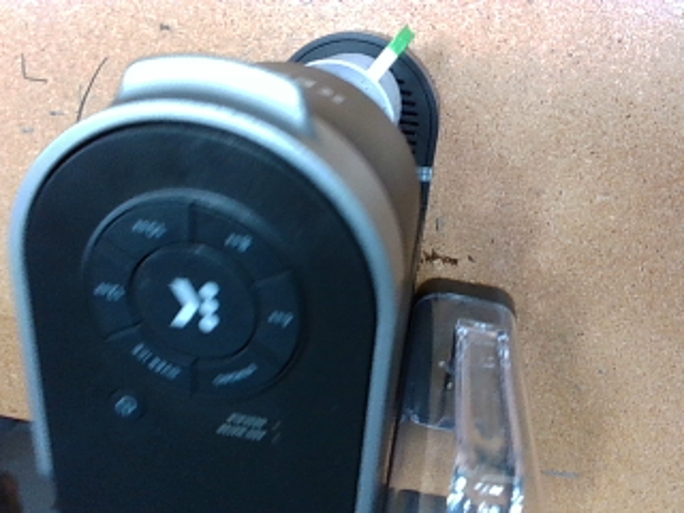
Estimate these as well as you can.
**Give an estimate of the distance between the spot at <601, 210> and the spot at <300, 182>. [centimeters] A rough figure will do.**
35 centimeters.

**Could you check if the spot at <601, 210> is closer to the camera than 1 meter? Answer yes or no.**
Yes.

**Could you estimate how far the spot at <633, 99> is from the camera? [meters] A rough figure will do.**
0.44 meters.

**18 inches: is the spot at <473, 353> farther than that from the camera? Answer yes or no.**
No.

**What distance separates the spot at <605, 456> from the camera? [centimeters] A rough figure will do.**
55 centimeters.

